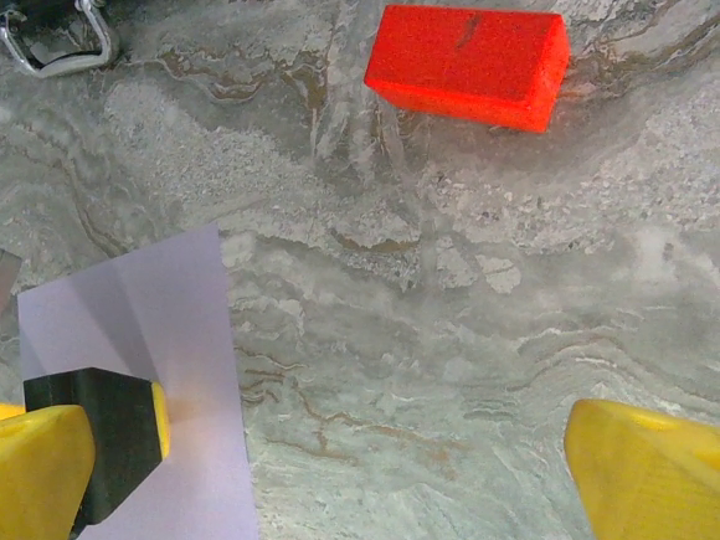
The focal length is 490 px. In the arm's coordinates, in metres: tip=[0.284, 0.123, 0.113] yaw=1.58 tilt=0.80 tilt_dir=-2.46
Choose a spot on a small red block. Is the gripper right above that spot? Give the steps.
Small red block: pixel (487, 66)
Where the gripper would land: (476, 373)
Gap right in the picture ≈ 0.020 m
Gap up in the picture ≈ 0.098 m
Picture right, in the arm's axes = (cos(yaw), sin(yaw)) = (cos(1.58), sin(1.58)) = (-0.009, 1.000)
Picture up, in the arm's axes = (-sin(yaw), cos(yaw)) = (-1.000, -0.009)
Move = gap right × picture right + gap up × picture up = 0.020 × (-0.009, 1.000) + 0.098 × (-1.000, -0.009) = (-0.098, 0.019) m
New position = tip + move = (0.284, 0.123) + (-0.098, 0.019) = (0.186, 0.142) m
Length of the move = √((-0.098)² + 0.019²) = 0.100 m
Lined up (within 0.02 m)? 0.100 ≥ 0.02, so no
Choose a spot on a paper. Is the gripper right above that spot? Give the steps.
Paper: pixel (144, 314)
Where the gripper would land: (476, 373)
Gap right in the picture ≈ -0.181 m
Gap up in the picture ≈ 0.025 m
Picture right, in the arm's axes = (cos(yaw), sin(yaw)) = (cos(1.58), sin(1.58)) = (-0.009, 1.000)
Picture up, in the arm's axes = (-sin(yaw), cos(yaw)) = (-1.000, -0.009)
Move = gap right × picture right + gap up × picture up = -0.181 × (-0.009, 1.000) + 0.025 × (-1.000, -0.009) = (-0.023, -0.181) m
New position = tip + move = (0.284, 0.123) + (-0.023, -0.181) = (0.261, -0.058) m
Length of the move = √((-0.023)² + (-0.181)²) = 0.182 m
Lined up (within 0.02 m)? 0.182 ≥ 0.02, so no
